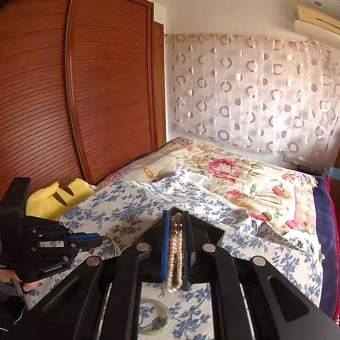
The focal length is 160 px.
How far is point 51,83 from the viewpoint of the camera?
0.607 metres

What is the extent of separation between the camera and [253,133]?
1775 millimetres

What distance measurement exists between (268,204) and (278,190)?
0.195 meters

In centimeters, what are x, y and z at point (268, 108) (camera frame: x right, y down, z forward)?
(114.5, -73.9, 153.7)

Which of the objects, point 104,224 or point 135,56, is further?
point 135,56

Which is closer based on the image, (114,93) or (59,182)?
(59,182)

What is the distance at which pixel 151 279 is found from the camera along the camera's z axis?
6.5cm

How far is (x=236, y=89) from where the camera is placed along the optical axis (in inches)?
65.27

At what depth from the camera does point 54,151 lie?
0.754m

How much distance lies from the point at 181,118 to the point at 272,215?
1.890 metres

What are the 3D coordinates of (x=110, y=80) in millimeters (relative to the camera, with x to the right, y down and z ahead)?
(-400, -595, 901)

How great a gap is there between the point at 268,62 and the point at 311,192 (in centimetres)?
146.9

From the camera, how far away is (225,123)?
1.943 meters

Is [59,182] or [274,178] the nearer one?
[59,182]

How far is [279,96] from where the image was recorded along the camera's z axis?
4.548ft

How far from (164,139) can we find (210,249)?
2.402 meters

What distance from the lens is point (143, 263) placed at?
7.0cm

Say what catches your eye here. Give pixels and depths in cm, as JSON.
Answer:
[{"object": "wooden wardrobe", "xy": [45, 105], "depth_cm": 62.5}]
